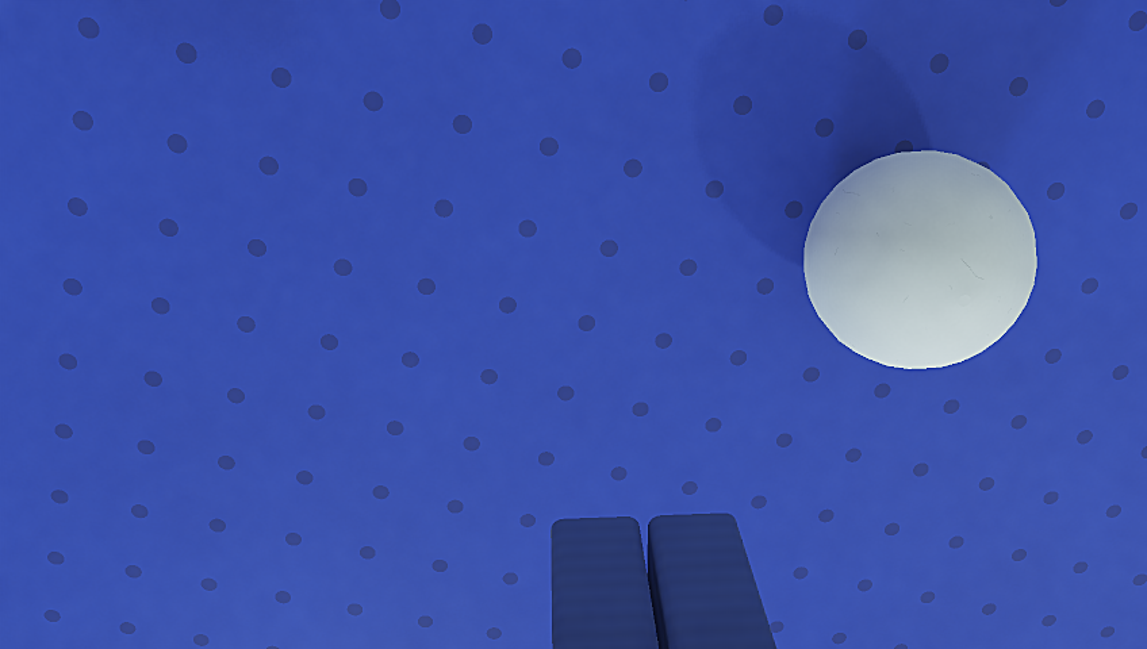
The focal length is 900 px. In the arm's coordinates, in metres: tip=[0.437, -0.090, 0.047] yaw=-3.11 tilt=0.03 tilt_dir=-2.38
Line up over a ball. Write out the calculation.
Ball: pixel (920, 260)
Spot straight below the gripper: (595, 327)
Offset right in the image ≈ 0.051 m
Offset up in the image ≈ 0.026 m
Image right, in the arm's axes = (cos(yaw), sin(yaw)) = (cos(-3.11), sin(-3.11)) = (-1.000, -0.032)
Image up, in the arm's axes = (-sin(yaw), cos(yaw)) = (0.032, -1.000)
Move = offset right · image right + offset up · image up = 0.051 · (-1.000, -0.032) + 0.026 · (0.032, -1.000) = (-0.050, -0.028) m
Goal = tip + move = (0.437, -0.090) + (-0.050, -0.028) = (0.387, -0.118) m
Length of the move = √((-0.050)² + (-0.028)²) = 0.057 m
Lined up before moving (within 0.02 m)? 0.057 ≥ 0.02, so no
